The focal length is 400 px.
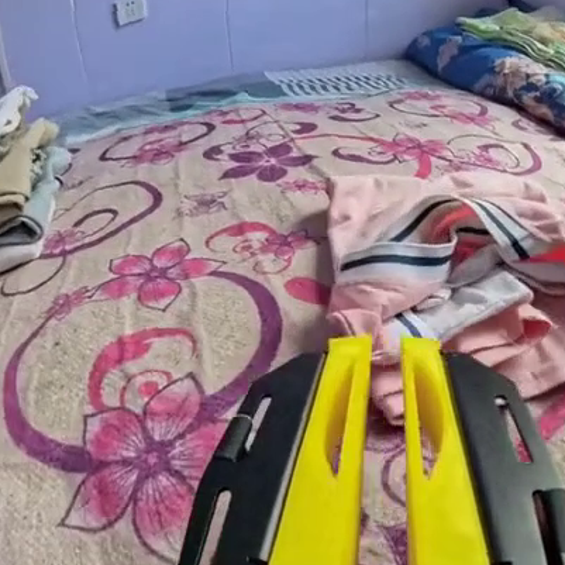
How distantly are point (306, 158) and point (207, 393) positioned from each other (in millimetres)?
518

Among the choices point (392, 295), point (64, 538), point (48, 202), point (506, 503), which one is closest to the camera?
point (506, 503)

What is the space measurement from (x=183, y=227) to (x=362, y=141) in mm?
419

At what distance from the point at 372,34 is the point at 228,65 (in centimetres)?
67.1

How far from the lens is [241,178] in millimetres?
664

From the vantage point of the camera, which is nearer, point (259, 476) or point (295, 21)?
point (259, 476)

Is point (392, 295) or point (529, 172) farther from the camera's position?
point (529, 172)

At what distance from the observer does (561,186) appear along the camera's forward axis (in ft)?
1.942

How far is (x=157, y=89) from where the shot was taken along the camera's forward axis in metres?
1.617

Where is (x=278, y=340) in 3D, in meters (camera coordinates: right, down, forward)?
(-0.004, 0.049, 0.341)

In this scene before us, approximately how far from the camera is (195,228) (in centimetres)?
54.2

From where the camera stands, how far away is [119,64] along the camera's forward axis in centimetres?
152.3

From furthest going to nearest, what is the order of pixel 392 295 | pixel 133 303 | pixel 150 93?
1. pixel 150 93
2. pixel 133 303
3. pixel 392 295

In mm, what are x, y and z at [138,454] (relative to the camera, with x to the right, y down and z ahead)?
(-109, 117, 264)

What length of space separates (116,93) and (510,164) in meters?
1.583

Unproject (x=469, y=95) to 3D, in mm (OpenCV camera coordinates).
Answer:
(570, -638, 1134)

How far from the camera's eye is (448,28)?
1.438m

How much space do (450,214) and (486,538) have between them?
0.324 metres

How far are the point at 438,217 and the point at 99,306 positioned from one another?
36.2 cm

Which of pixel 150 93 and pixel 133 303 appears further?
pixel 150 93

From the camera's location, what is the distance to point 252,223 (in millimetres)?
532

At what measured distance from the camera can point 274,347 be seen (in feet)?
1.099

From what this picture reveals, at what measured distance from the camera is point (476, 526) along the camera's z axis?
0.057m
